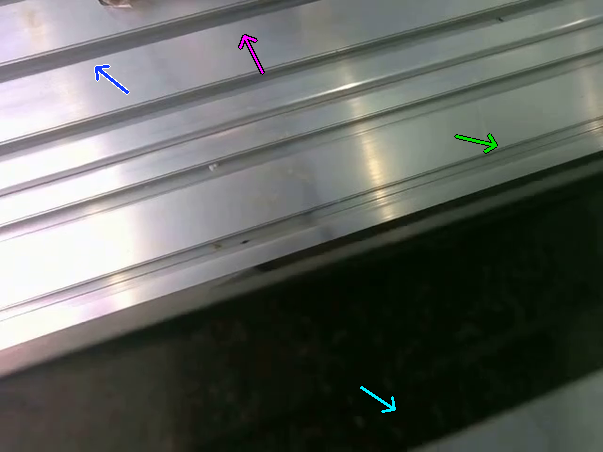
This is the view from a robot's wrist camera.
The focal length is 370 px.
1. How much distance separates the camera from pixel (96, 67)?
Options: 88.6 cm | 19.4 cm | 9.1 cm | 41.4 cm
19.4 cm
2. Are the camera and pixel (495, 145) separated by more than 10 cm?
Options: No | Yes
Yes
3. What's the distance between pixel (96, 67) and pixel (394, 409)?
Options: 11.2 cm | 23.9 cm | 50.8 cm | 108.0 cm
23.9 cm
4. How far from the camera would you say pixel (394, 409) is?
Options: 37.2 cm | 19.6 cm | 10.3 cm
19.6 cm
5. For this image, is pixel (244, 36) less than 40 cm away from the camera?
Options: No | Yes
Yes
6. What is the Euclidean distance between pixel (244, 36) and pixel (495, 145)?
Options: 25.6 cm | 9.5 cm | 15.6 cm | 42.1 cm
15.6 cm
